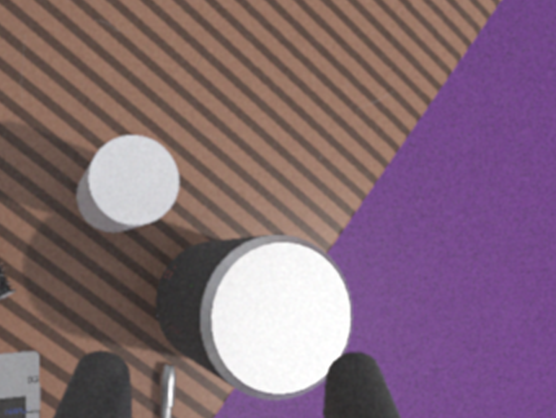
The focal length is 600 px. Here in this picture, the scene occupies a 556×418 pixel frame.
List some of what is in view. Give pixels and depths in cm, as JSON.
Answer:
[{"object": "plug", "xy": [167, 405], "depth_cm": 34.3}, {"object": "cylinder", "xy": [127, 185], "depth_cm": 27.4}, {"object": "can", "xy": [256, 312], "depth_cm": 26.2}]

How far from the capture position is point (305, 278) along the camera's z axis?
273 millimetres

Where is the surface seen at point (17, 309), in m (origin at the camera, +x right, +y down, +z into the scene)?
(-0.145, 0.056, 0.325)

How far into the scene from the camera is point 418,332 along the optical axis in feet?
4.096

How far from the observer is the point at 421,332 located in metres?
1.252

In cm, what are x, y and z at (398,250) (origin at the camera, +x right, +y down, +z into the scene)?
(24.4, 8.6, 124.6)

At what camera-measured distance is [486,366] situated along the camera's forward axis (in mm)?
1307

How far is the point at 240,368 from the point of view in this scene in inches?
10.14

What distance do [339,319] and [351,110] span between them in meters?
0.183

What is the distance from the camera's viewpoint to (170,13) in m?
0.372

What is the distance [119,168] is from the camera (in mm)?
273

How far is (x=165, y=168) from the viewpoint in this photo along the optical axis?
0.924ft
